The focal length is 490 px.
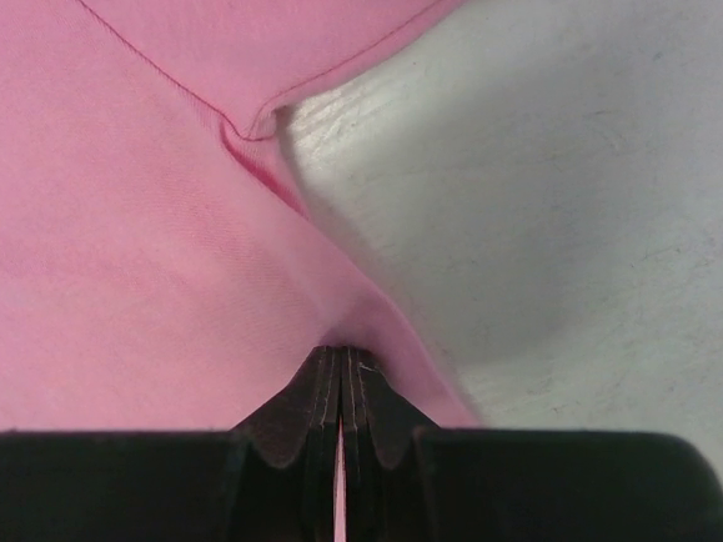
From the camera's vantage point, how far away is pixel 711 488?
31 millimetres

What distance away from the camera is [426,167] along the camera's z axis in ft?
0.411

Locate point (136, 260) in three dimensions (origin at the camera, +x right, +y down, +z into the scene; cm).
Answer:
(-6.5, -0.3, 14.0)

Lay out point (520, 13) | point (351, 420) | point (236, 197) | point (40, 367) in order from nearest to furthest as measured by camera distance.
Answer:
point (351, 420) < point (520, 13) < point (236, 197) < point (40, 367)

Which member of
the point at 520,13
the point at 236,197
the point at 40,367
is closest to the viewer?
the point at 520,13

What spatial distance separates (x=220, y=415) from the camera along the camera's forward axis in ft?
0.524

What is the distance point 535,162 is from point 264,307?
83 mm

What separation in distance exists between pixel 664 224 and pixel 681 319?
2.9 centimetres

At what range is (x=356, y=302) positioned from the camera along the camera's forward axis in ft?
0.454

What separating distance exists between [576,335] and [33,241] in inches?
6.29

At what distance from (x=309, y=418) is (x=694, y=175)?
0.358 feet

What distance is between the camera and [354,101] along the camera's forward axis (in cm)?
12.0

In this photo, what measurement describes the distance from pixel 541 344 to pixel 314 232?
0.073 m

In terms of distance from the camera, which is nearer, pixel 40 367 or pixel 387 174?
pixel 387 174

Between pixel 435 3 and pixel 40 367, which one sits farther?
pixel 40 367

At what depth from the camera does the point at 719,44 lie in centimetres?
11.1

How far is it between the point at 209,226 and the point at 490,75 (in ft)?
0.266

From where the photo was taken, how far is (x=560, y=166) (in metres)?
0.123

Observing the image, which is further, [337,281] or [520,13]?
[337,281]

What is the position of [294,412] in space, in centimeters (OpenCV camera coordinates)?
(-1.2, 2.6, 8.9)

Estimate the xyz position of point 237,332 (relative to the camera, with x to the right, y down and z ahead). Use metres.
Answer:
(-0.037, 0.019, 0.147)

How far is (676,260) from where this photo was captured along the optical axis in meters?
0.130

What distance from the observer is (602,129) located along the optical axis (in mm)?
119
